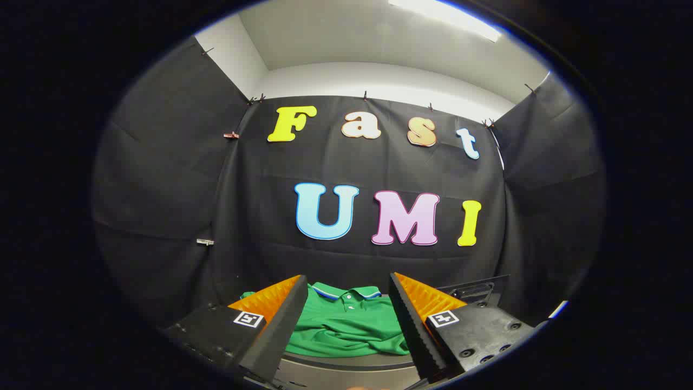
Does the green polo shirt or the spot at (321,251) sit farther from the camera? The spot at (321,251)
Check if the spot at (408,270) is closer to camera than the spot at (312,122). Yes
